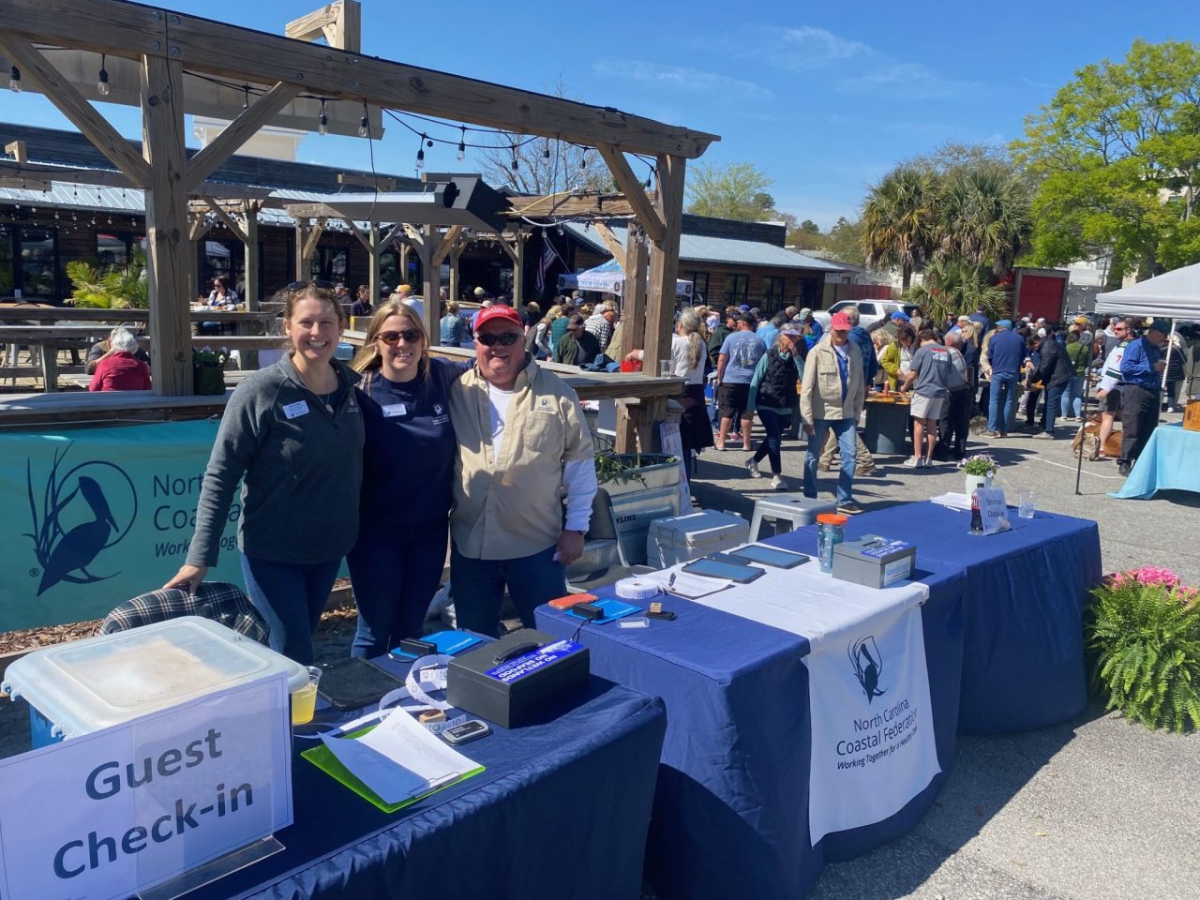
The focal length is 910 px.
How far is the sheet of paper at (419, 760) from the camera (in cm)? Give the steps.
Edge pixels: (389, 713), (472, 775)
Physical size ≈ 23.0 cm
Apparent size = √((472 - 389)² + (775 - 713)²) = 104 px
Distance from the camera = focal length · physical size / apparent size = 910 · 23.0 / 104 = 201.2 cm
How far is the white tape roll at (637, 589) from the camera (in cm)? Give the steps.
Edge pixels: (614, 588), (660, 588)
Physical size ≈ 15.4 cm
Apparent size = 660 - 614 = 46 px
Distance from the camera = focal length · physical size / apparent size = 910 · 15.4 / 46 = 304.7 cm
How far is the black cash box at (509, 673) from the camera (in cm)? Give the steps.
Edge pixels: (446, 702), (588, 650)
Physical size ≈ 36.6 cm
Apparent size = √((588 - 446)² + (702 - 650)²) = 151 px
Distance from the camera = focal length · physical size / apparent size = 910 · 36.6 / 151 = 220.6 cm
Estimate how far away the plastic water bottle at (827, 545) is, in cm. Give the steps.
Edge pixels: (831, 512), (831, 572)
Physical size ≈ 22.6 cm
Apparent size = 572 - 512 = 60 px
Distance from the camera = focal length · physical size / apparent size = 910 · 22.6 / 60 = 342.8 cm
